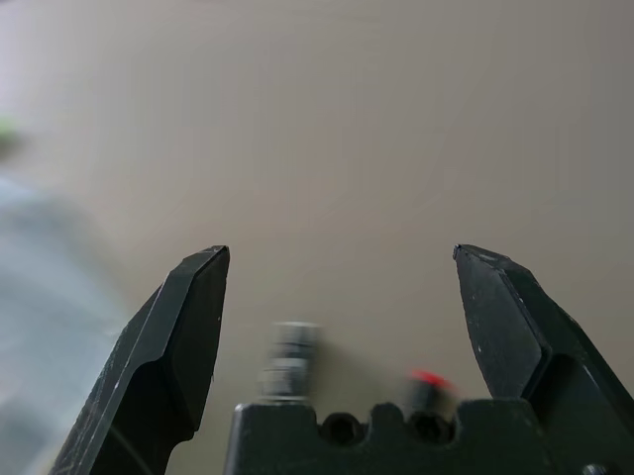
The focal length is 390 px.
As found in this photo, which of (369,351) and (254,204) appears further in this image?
(254,204)

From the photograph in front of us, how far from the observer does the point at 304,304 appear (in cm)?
20.6

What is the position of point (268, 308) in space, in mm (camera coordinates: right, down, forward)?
(-23, 38, 208)

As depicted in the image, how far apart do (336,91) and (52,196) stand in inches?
9.50

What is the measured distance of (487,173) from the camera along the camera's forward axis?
0.815 ft

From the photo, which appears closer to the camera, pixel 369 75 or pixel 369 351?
pixel 369 351

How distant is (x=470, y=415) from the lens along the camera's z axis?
5.9cm

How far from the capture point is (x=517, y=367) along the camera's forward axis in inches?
3.23

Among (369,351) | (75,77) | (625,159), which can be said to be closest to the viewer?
(369,351)

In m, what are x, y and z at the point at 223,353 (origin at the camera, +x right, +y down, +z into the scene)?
(-0.044, 0.059, 0.194)

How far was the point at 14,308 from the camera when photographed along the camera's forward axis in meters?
0.220

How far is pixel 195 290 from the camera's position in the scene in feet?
0.304

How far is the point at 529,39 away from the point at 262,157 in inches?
10.71

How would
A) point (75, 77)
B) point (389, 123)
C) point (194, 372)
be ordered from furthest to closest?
point (75, 77) > point (389, 123) > point (194, 372)

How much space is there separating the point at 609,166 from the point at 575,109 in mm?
63

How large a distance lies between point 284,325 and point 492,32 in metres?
0.348

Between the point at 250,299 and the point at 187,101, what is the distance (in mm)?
229

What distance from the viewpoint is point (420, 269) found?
0.210 m

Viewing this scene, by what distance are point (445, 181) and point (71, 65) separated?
0.447 meters

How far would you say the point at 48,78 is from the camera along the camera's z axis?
0.435 metres

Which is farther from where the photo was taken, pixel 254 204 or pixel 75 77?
pixel 75 77

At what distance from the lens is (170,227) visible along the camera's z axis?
0.840ft

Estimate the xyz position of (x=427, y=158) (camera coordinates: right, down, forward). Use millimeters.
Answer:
(79, -53, 265)
